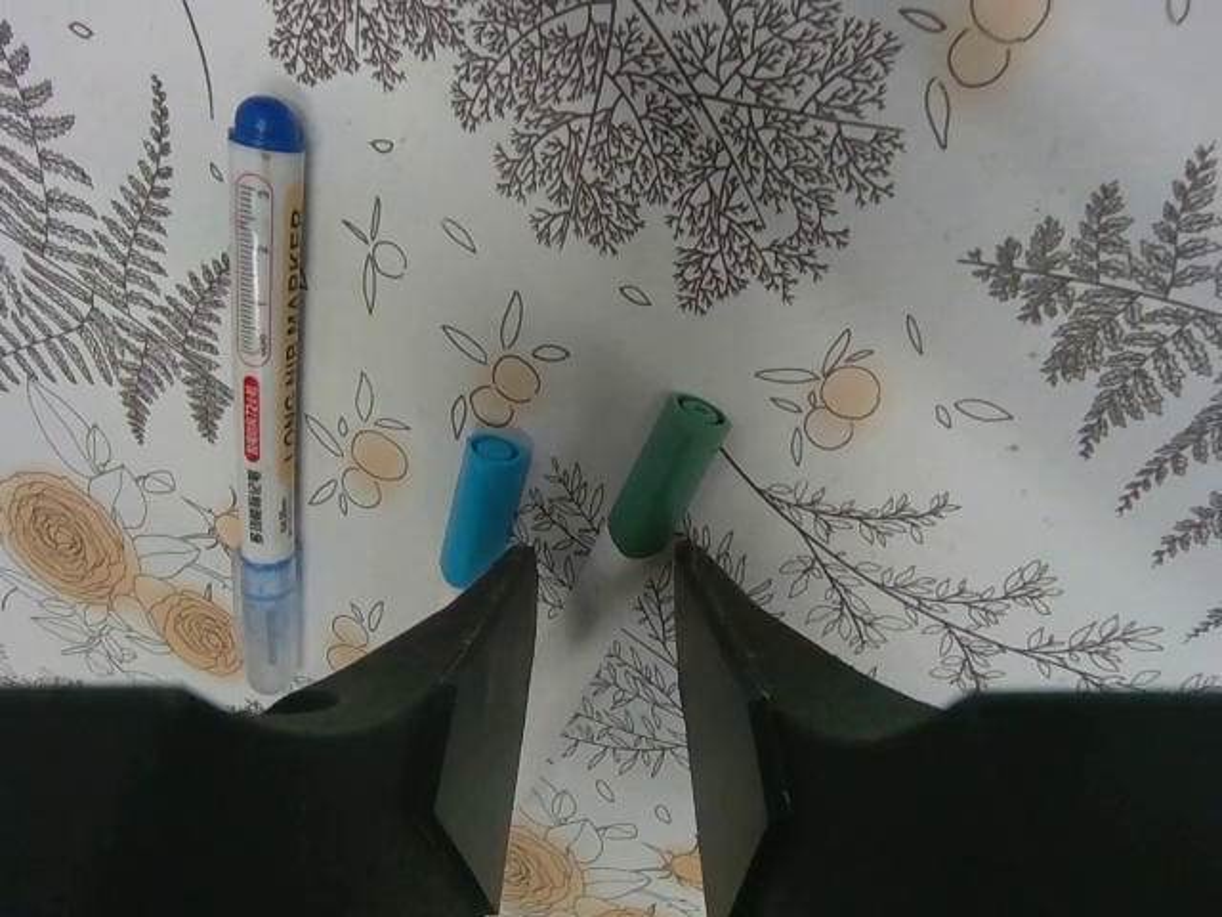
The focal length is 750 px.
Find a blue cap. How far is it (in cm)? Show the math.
Location: (482, 511)
Opposite edges: (453, 506), (513, 519)
Size in the image = sqrt((513 - 453)^2 + (519 - 506)^2) = 61 px
True size: about 1.2 cm
Depth = focal length * true size / size in the image = 750 * 1.2 / 61 = 14.8 cm
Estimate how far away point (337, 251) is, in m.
0.14
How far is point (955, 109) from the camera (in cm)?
10.8
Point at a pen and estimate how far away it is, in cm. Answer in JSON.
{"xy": [264, 134], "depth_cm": 12.2}
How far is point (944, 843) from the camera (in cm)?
3.9
